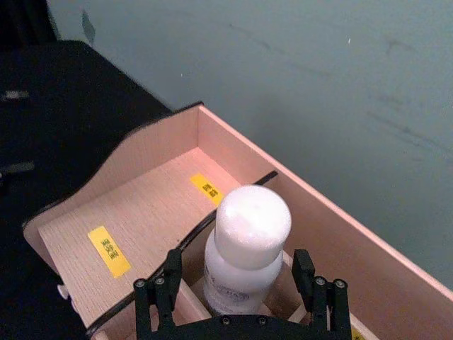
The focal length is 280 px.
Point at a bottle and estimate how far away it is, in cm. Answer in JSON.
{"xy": [245, 241], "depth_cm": 12.1}
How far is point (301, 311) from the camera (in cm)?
18.6
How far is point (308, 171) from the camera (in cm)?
34.0
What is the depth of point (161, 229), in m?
0.241
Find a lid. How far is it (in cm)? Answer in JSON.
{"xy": [253, 216], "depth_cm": 12.6}
